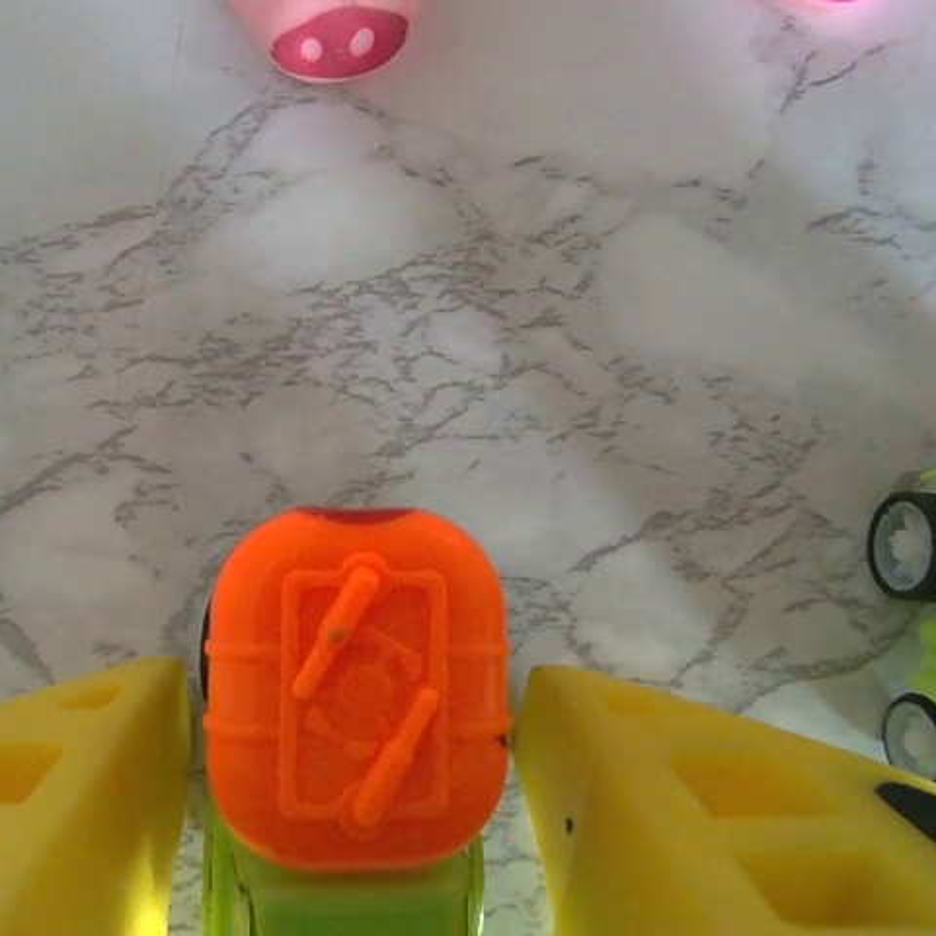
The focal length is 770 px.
[request] What would you say the width of the orange toy is? In meters, please. Roughly is fine.
[reply] 0.03 meters.
[request] At what distance from the camera does the tabletop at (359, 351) appear?
(A) 0.10 meters (B) 0.19 meters
[reply] A
[request] I need the actual distance from the orange toy at (353, 673) to the tabletop, not the on-screen one.
(A) 0.05 meters (B) 0.09 meters
[reply] A
